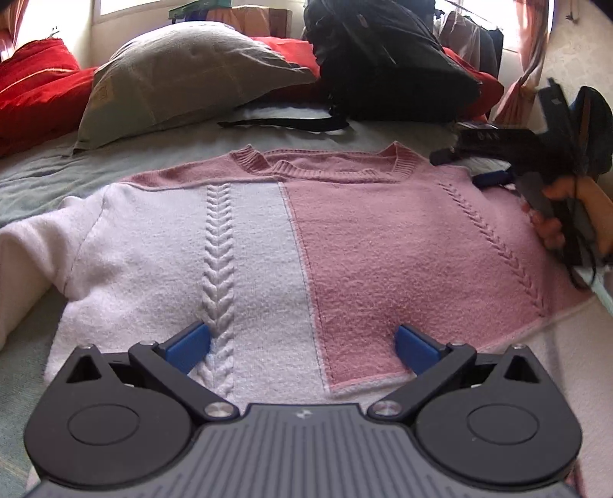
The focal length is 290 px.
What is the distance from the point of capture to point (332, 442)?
0.163 ft

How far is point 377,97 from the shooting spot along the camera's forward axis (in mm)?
440

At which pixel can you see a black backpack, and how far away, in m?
(387, 64), 0.377 m

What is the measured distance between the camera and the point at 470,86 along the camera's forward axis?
1.448 feet

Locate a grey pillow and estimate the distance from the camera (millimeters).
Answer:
[184, 77], 389 millimeters

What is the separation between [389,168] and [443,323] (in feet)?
0.721

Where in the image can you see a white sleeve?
[22, 261]

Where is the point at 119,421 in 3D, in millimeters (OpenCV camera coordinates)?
(-42, 37, 47)

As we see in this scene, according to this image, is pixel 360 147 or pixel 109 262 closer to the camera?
pixel 109 262

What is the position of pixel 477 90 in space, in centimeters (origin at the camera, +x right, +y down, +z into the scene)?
(37.7, -36.4, 45.5)

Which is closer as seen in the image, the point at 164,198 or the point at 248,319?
the point at 248,319

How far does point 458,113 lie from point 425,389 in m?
0.688

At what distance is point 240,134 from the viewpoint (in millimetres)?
386

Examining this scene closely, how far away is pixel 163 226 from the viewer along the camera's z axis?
0.200 meters

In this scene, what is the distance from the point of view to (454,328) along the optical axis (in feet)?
0.485

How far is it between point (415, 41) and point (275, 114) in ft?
1.054

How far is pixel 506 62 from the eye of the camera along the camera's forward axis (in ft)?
4.219

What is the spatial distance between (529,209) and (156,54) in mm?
649

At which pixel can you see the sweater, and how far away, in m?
(267, 244), 0.191 m

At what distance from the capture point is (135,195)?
229 millimetres

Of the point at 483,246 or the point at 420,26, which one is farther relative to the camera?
the point at 420,26
